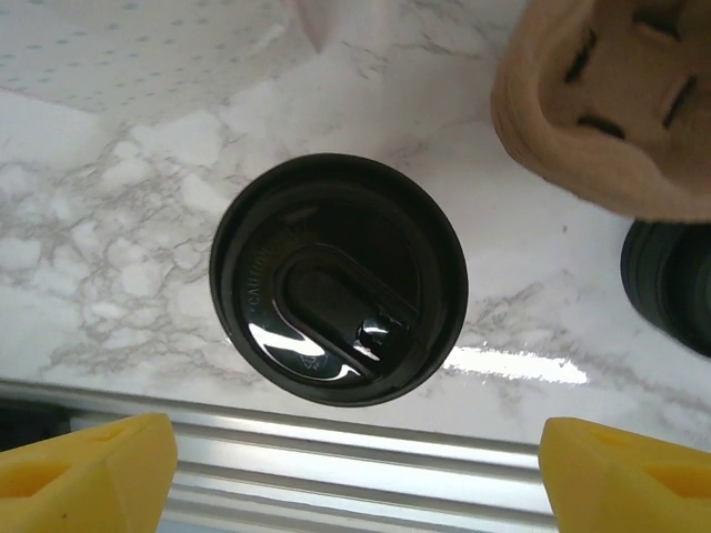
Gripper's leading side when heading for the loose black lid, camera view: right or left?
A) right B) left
A
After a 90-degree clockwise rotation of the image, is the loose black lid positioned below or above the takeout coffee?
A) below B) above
A
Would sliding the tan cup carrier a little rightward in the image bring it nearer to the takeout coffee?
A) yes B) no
B
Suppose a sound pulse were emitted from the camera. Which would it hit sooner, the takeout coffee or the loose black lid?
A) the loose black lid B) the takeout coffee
B
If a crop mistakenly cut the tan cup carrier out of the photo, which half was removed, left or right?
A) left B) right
B
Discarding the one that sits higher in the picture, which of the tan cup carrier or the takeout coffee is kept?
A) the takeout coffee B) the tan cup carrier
A
